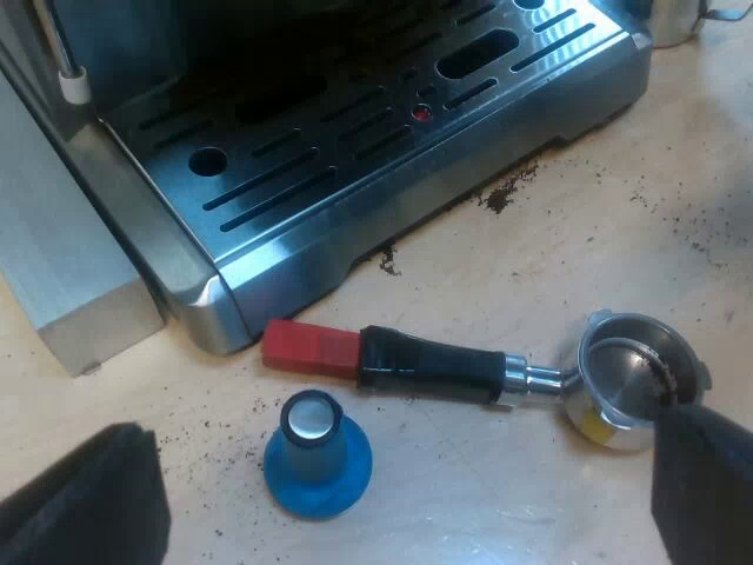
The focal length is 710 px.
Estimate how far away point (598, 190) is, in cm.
43.8
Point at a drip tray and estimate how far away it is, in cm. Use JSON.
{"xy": [291, 170], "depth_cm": 36.1}
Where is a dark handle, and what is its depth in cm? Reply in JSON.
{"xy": [398, 361], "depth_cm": 34.0}
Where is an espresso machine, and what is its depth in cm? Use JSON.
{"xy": [252, 144], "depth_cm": 36.8}
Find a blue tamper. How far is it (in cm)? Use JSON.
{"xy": [318, 456], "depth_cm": 29.0}
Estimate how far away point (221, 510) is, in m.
0.332
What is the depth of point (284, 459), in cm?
32.1
